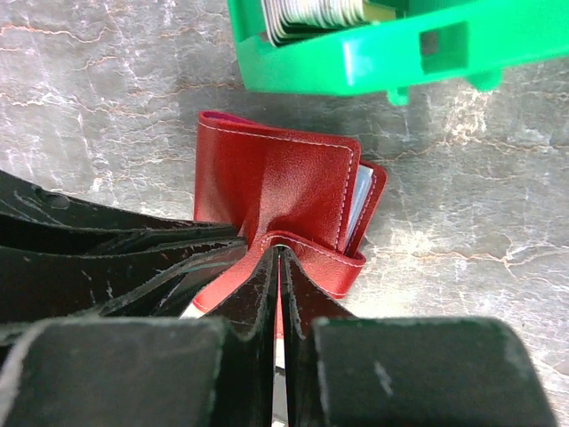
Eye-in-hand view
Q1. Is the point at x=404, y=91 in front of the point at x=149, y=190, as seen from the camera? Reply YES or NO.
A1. YES

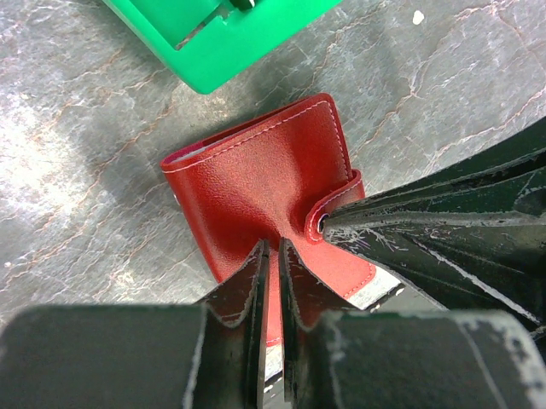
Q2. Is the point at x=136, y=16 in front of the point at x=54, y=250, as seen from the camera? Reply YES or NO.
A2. YES

